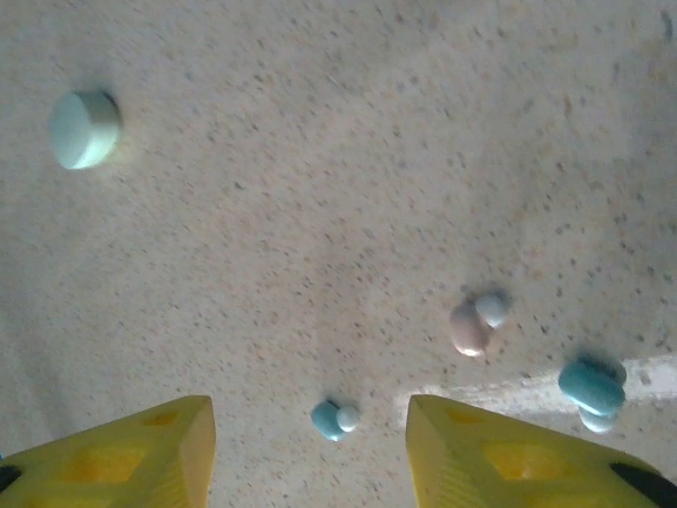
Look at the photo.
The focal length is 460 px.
Taking horizontal pixel position as a number rising toward the right, does the pink earbud at (469, 327) score lower than the small blue earbud at (331, 419)?
no
Knock the small blue earbud at (331, 419) into the pink earbud at (469, 327): which way does the pink earbud at (469, 327) go on camera, right or left?
right
